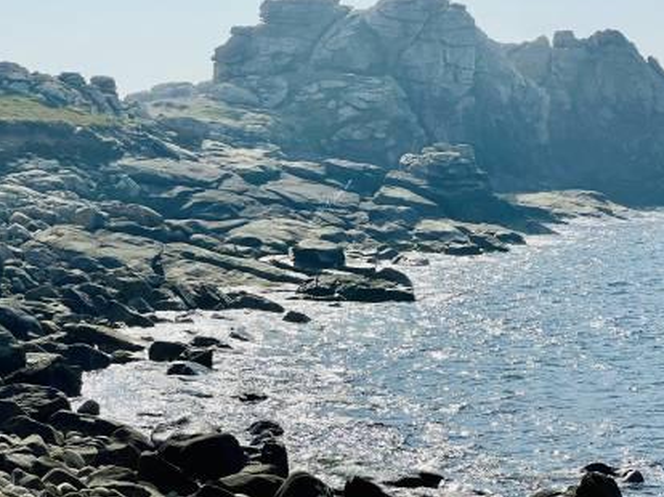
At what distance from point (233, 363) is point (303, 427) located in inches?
811

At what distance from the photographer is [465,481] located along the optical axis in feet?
164

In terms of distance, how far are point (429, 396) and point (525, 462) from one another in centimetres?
1625

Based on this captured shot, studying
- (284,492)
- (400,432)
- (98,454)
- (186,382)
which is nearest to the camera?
(284,492)

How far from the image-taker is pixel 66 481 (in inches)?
1635

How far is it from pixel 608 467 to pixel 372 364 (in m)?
30.2

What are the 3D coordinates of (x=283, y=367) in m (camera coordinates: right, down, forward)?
(-3.43, 8.41, 78.46)

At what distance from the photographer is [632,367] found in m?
79.3

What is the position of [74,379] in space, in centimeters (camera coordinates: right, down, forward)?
(-1533, 779, 6686)

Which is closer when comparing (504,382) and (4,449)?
(4,449)

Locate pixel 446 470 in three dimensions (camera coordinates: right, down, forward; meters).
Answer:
(5.34, 10.34, 51.79)

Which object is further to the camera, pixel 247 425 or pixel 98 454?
pixel 247 425

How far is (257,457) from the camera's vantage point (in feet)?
168

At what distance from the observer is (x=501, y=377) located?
75579 millimetres

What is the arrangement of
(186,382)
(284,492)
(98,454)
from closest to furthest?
(284,492)
(98,454)
(186,382)

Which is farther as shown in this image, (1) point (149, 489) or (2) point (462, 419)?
(2) point (462, 419)

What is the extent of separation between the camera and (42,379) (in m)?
65.0

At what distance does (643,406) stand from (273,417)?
22.0 m

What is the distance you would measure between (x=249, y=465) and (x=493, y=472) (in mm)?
11603

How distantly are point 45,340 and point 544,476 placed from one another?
40314mm

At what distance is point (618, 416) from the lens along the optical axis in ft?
207

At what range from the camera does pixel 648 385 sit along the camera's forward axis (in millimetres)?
72426

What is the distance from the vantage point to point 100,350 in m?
80.6
